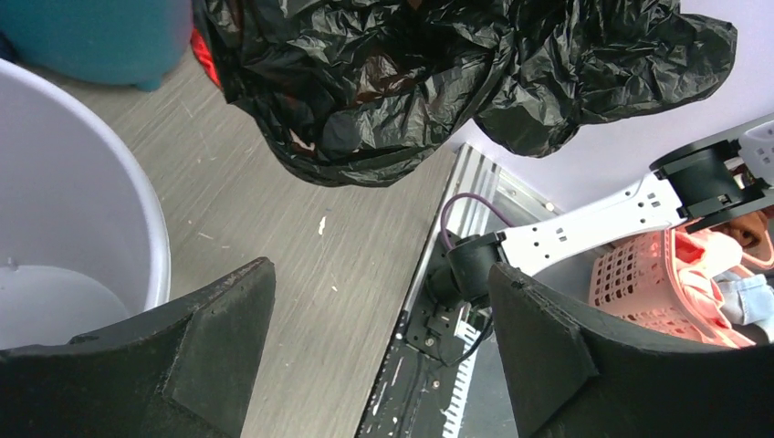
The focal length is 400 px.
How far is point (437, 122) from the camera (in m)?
0.177
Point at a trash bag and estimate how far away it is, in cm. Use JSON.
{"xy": [361, 77], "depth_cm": 16.7}
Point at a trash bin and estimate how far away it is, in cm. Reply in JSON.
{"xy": [84, 242], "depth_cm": 34.6}
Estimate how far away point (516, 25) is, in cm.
17.4
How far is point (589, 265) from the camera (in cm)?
77.4
